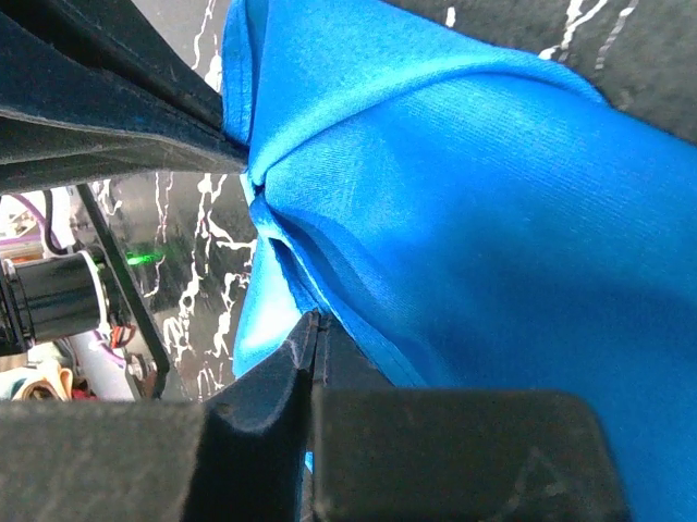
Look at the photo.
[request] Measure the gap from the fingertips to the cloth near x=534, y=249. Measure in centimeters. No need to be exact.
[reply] 7 cm
